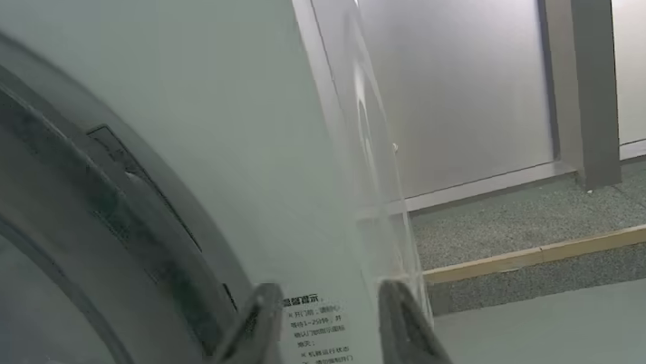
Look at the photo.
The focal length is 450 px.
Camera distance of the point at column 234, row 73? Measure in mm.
Its depth is about 211 millimetres.

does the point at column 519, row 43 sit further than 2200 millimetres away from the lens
no

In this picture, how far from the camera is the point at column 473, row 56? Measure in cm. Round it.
Estimated at 114 centimetres.

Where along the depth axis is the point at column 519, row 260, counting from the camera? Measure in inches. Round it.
It's roughly 36 inches from the lens.

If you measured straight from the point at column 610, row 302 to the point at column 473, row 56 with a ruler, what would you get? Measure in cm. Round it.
They're about 65 centimetres apart.

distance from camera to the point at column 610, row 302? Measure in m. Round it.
Approximately 0.86 metres.

